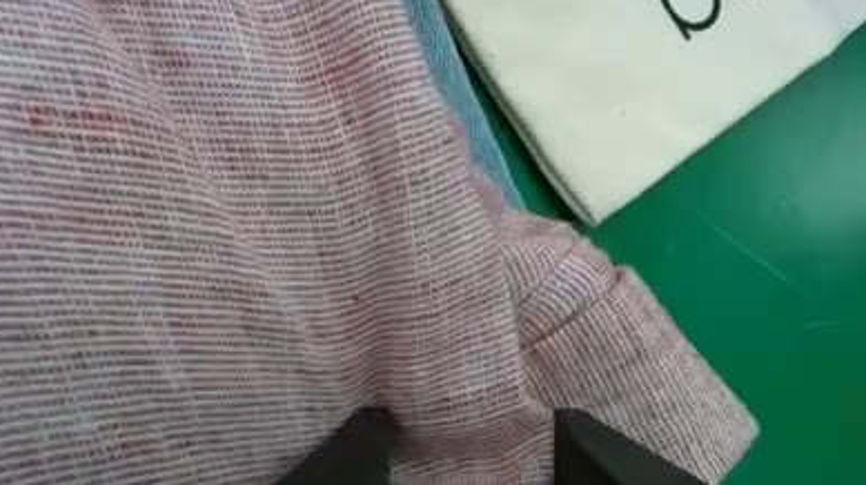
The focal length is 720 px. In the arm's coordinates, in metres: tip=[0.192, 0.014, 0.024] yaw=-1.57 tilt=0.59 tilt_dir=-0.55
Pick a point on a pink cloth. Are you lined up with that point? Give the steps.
Pink cloth: at (466, 379)
Going straight down, the gripper lands at: (470, 447)
Error right in the picture ≈ -0.001 m
Error up in the picture ≈ 0.011 m
Picture right, in the arm's axes = (cos(yaw), sin(yaw)) = (cos(-1.57), sin(-1.57)) = (0.001, -1.000)
Picture up, in the arm's axes = (-sin(yaw), cos(yaw)) = (1.000, 0.001)
Move = error right × picture right + error up × picture up = -0.001 × (0.001, -1.000) + 0.011 × (1.000, 0.001) = (0.011, 0.001) m
Goal = tip + move = (0.192, 0.014) + (0.011, 0.001) = (0.203, 0.015) m
Length of the move = √(0.011² + 0.001²) = 0.011 m
Lined up (within 0.02 m)? 0.011 < 0.02, so yes
